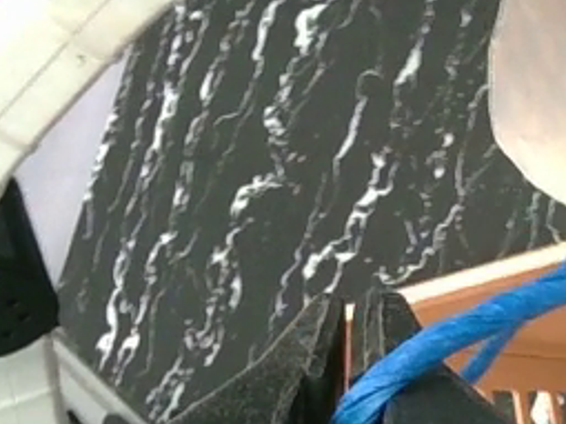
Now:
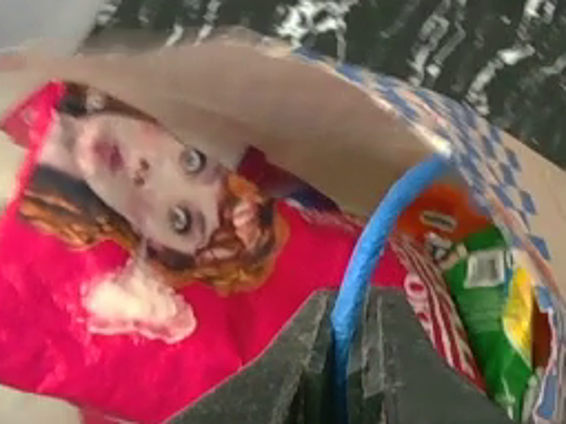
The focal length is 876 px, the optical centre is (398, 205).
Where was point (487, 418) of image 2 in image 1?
on the gripper
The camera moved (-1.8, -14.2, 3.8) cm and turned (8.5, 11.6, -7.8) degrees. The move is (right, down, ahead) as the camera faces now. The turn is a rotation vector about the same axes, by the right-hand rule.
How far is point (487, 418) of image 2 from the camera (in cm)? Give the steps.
Match in image 1: it moves with the camera, so can't triangulate
Estimated depth ~ 8.9 cm
